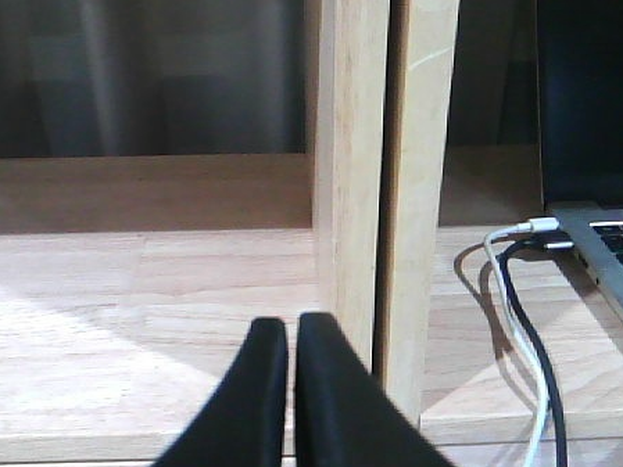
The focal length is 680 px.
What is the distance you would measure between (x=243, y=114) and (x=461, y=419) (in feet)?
1.275

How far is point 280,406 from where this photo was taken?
0.295ft

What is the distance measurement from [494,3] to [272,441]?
56.5cm

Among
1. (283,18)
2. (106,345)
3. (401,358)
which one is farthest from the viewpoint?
(283,18)

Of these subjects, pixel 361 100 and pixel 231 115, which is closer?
pixel 361 100

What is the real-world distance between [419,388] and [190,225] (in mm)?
213

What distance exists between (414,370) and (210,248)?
0.587 feet

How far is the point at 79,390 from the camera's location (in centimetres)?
33.3

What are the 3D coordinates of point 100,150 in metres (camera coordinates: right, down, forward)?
(-0.199, -0.079, 0.642)

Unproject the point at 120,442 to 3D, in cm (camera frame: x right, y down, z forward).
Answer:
(-8.5, 9.3, 31.3)

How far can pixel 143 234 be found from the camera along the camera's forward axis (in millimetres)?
457

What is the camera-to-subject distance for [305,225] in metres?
0.465

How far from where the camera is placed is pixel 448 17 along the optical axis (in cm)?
22.8

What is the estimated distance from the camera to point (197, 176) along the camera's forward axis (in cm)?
53.0

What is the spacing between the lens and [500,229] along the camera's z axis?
0.446 metres

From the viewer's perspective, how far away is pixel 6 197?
503mm

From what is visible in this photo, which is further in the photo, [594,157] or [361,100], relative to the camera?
[594,157]

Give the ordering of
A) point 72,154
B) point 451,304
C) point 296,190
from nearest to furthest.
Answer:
point 451,304 < point 296,190 < point 72,154

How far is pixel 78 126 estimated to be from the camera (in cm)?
63.2

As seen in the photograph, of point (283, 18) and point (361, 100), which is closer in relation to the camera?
point (361, 100)

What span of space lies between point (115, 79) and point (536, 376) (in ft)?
1.457

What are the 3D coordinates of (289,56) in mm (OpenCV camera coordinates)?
(-19, -159, 607)

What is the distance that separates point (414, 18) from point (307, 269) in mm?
218
